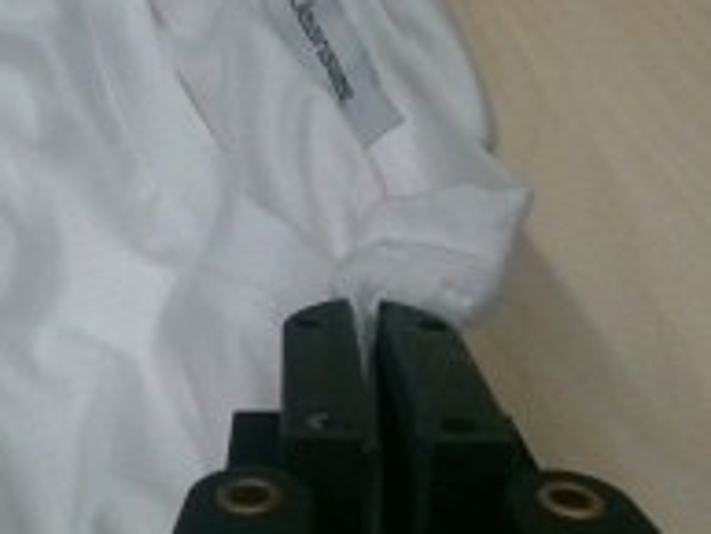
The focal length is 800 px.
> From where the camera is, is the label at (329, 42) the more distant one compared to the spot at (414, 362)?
yes
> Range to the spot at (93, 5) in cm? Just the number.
20.3
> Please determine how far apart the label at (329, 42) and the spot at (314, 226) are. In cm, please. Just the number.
4.7
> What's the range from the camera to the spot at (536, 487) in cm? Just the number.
7.2
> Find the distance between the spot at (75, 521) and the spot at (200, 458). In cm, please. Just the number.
2.4
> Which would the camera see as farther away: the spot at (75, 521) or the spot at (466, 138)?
spot at (466, 138)
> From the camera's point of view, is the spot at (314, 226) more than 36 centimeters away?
no
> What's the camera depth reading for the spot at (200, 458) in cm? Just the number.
13.7
